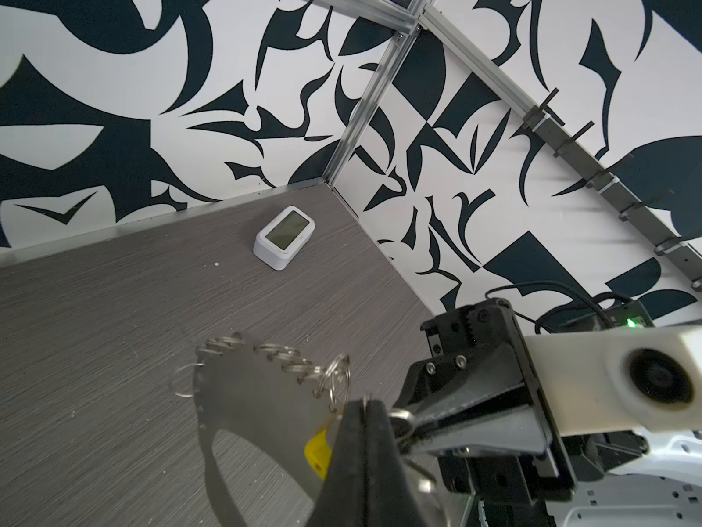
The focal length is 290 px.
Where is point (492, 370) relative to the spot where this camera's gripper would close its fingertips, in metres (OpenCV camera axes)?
(0.070, 0.004, 0.055)

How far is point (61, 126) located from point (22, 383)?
289 mm

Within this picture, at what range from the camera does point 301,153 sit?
74.2 centimetres

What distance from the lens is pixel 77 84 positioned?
1.142ft

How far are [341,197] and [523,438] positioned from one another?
2.742 ft

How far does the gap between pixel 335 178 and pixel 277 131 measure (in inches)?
11.76

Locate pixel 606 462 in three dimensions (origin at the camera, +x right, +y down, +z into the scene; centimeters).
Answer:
(21.9, 15.9, 24.9)

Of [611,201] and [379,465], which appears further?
[611,201]

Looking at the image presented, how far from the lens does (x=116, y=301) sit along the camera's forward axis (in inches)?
17.78

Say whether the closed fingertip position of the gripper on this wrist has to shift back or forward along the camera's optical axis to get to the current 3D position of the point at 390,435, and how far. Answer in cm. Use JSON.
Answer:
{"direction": "back", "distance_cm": 1.7}

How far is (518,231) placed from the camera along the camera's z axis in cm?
63.6

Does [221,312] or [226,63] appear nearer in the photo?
[226,63]

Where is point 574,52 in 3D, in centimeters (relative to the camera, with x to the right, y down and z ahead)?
(39.1, -34.7, 48.7)

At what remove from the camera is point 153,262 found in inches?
19.94

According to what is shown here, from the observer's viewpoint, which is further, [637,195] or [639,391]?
[637,195]

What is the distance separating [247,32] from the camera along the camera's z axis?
0.429m

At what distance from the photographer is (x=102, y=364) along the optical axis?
0.406 meters

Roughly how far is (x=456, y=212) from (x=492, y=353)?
60.4 centimetres

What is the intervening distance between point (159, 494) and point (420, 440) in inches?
15.74

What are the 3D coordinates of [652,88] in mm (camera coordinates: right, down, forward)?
(488, -265, 445)

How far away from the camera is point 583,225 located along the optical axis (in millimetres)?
561

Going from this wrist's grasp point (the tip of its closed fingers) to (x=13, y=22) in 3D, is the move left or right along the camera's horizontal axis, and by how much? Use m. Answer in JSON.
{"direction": "left", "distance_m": 0.322}

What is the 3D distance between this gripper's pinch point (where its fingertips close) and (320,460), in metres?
0.032

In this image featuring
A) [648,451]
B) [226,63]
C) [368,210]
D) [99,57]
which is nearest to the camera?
[648,451]

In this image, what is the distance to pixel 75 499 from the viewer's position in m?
0.338

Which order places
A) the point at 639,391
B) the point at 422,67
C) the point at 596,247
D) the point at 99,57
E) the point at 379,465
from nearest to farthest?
the point at 379,465 < the point at 639,391 < the point at 99,57 < the point at 596,247 < the point at 422,67

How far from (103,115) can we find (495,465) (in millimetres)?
547
